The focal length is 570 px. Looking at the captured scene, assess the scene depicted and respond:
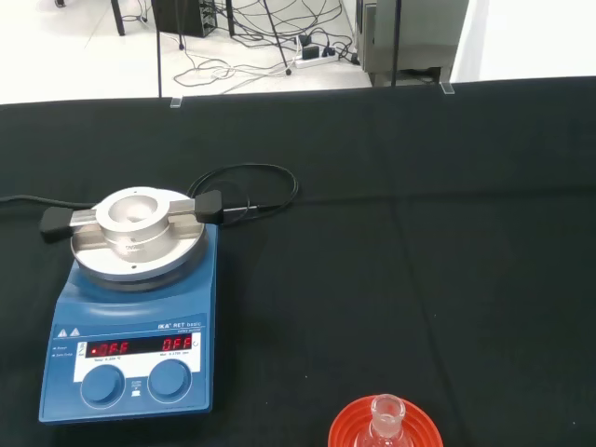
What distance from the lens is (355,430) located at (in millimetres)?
494

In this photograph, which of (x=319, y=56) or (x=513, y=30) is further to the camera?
(x=319, y=56)

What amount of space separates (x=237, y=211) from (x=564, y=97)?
2.102 feet

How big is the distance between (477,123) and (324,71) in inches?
80.32

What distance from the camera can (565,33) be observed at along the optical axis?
1.503m

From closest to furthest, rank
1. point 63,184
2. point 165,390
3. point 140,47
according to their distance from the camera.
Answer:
point 165,390
point 63,184
point 140,47

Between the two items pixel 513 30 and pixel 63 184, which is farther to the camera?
pixel 513 30

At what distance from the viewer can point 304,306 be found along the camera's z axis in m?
0.655

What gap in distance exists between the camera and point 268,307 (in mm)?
655

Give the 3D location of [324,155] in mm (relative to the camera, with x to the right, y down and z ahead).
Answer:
(37, -110, 893)

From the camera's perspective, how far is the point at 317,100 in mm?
1031

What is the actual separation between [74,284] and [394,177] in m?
0.467

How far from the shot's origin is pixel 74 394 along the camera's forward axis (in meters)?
0.530

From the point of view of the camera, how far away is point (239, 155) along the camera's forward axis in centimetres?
89.7

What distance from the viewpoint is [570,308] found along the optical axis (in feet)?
2.122

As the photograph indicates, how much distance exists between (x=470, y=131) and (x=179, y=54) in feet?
7.956

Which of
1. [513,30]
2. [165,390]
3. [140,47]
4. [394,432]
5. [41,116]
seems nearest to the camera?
[394,432]

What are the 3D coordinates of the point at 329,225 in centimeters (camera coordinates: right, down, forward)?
(3.8, 0.2, 76.2)

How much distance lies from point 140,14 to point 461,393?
3393 mm

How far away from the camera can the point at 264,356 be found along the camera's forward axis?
1.977 feet

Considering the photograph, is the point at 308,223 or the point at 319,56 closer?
the point at 308,223

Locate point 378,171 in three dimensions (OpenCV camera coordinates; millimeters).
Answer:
(117, -80, 856)

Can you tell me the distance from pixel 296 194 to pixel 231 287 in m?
0.197
